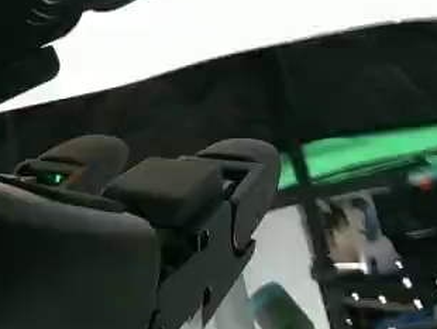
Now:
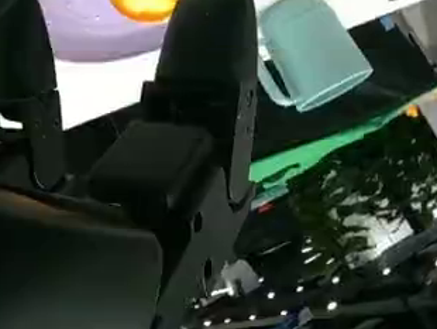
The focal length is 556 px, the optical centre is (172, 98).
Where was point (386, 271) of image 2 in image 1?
out of view
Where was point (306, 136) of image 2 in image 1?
out of view
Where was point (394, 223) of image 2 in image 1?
out of view
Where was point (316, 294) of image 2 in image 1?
out of view
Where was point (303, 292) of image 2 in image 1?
out of view
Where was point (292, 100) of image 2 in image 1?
out of view
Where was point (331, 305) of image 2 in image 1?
out of view
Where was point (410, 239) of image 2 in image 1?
out of view
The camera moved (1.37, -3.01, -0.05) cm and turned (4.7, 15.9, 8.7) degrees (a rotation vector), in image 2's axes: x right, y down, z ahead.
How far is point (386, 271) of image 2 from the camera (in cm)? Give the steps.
Same point in image 1: out of view, so can't triangulate
Depth ≈ 443.7 cm
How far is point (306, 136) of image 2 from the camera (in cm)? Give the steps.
Same point in image 1: out of view, so can't triangulate
Depth ≈ 102.8 cm
